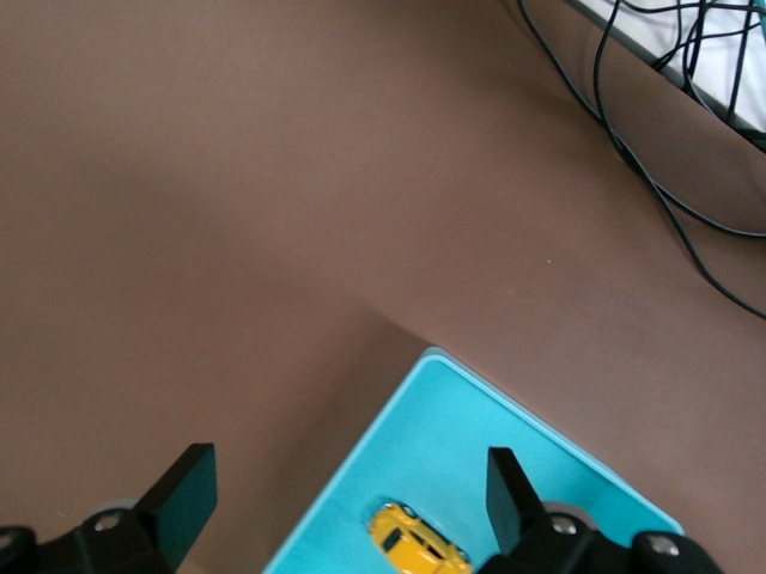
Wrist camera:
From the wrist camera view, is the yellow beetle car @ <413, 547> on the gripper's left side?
no

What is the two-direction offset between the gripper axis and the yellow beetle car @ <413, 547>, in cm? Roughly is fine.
It's 4 cm to the right and 21 cm down in the gripper's frame.

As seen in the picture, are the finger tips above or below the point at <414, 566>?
The finger tips appear above the point at <414, 566> in the picture.

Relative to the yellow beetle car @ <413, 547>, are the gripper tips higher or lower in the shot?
In the shot, the gripper tips appear higher than the yellow beetle car @ <413, 547>.

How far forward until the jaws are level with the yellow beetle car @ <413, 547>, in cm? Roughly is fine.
That'd be 25 cm.

